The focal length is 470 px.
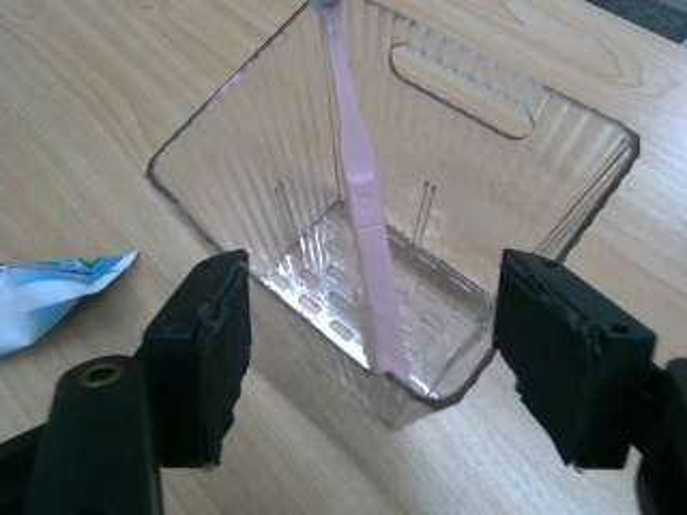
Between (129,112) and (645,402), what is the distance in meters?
0.305

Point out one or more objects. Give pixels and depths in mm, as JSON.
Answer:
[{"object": "toothbrush", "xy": [359, 183], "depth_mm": 164}]

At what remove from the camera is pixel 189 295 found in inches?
3.21

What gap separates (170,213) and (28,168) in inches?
3.92

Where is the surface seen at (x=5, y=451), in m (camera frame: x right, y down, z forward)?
(-0.046, 0.027, 0.063)

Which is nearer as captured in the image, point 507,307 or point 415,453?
point 507,307

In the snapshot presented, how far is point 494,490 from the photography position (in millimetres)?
191

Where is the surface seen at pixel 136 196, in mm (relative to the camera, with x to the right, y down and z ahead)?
(-118, -35, 262)

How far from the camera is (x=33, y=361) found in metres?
0.222

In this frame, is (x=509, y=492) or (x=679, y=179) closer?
(x=509, y=492)

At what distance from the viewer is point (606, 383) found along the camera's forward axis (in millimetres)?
72

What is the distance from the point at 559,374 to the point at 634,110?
259 mm

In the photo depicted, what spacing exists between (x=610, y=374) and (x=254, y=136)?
13.3 cm

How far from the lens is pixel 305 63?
0.552 ft

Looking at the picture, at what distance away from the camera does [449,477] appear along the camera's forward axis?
0.634ft

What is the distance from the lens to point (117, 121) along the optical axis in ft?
0.942

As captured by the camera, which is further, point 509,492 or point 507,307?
point 509,492

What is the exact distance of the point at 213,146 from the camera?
149mm
